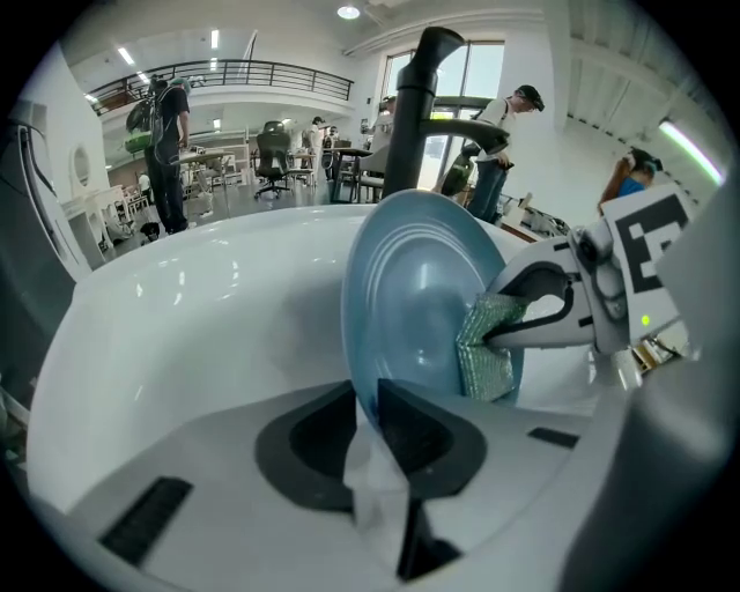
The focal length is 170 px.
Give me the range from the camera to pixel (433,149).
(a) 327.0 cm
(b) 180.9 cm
(a)
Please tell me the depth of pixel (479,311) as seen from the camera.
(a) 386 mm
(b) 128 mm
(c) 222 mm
(b)
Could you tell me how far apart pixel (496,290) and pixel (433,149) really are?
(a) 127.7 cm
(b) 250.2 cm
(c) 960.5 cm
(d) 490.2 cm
(d)
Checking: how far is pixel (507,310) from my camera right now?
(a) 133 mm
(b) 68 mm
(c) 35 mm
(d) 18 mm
(a)
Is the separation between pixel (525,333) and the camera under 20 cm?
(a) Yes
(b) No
(a)
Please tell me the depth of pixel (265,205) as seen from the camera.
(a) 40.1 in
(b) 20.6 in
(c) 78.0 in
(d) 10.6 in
(c)
